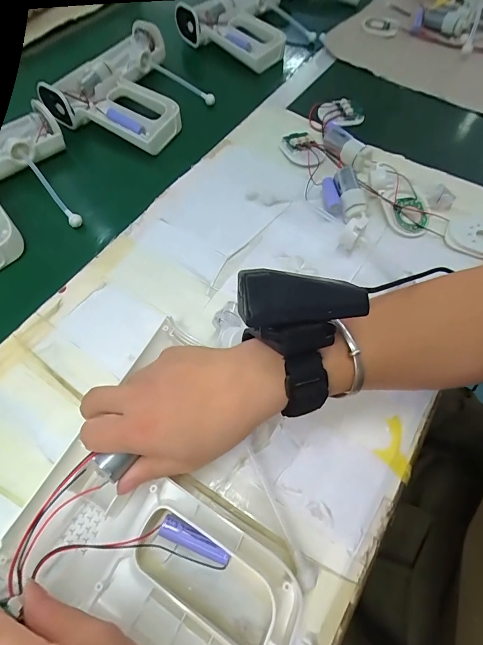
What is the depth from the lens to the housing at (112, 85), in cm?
50.8
